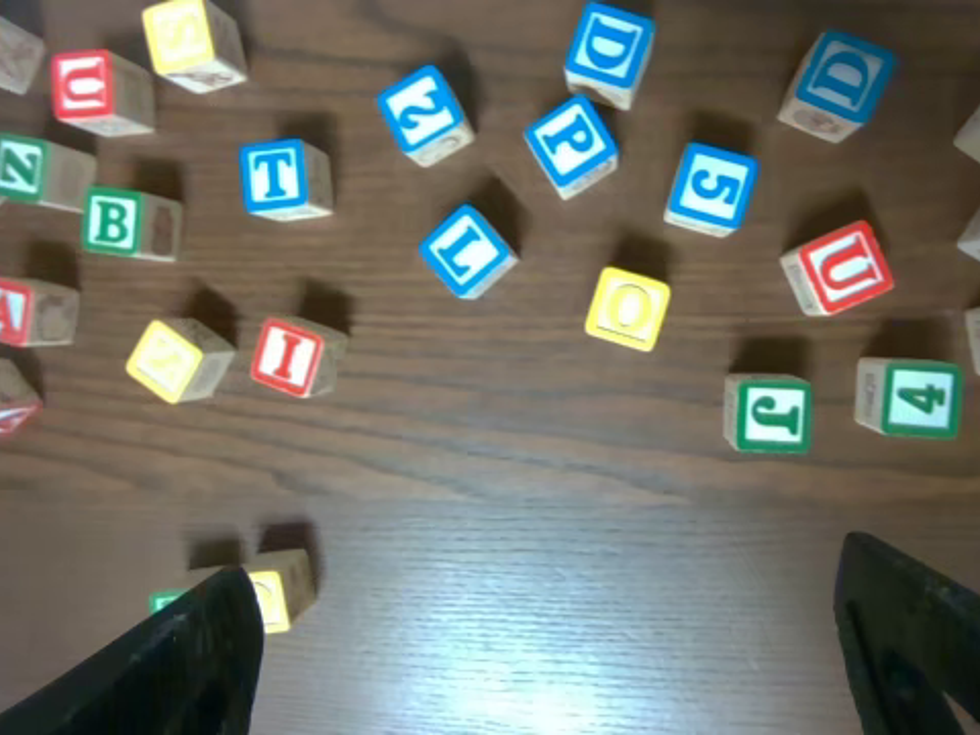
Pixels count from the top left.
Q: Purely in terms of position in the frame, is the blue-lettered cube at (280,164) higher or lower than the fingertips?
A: In the frame, the blue-lettered cube at (280,164) appears higher than the fingertips.
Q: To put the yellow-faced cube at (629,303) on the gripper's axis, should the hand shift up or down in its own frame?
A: In the end effector's frame, the vertical direction toward the yellow-faced cube at (629,303) is down.
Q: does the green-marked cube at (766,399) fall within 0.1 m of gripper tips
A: no
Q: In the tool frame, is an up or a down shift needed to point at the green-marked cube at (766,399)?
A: In the gripper's own frame, pointing straight at the green-marked cube at (766,399) requires the gripper to move down.
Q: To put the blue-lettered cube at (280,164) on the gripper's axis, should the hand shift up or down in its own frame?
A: In the gripper's frame, the vertical direction toward the blue-lettered cube at (280,164) is up.
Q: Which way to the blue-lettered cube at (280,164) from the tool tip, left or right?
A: The blue-lettered cube at (280,164) lies to the gripper's left.
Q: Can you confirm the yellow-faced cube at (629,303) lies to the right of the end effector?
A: yes
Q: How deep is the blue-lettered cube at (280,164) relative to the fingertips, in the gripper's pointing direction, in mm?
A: The blue-lettered cube at (280,164) lies ahead of the gripper tips, along the gripper axis, by 234 mm.
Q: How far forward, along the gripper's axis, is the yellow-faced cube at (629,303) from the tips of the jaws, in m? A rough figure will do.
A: Along the tool axis, the yellow-faced cube at (629,303) sits beyond the tool tip by 0.20 m.
